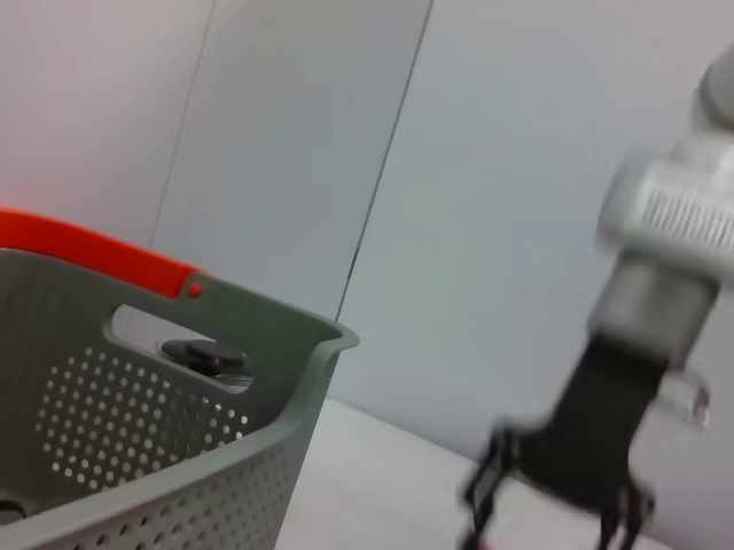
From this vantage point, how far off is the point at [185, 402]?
roughly 43.7 cm

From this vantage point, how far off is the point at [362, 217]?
roughly 90.5 cm

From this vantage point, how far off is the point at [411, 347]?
roughly 89.7 cm

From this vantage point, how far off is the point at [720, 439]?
roughly 79.3 cm

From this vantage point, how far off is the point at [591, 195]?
roughly 82.3 cm

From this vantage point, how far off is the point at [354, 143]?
roughly 83.3 cm

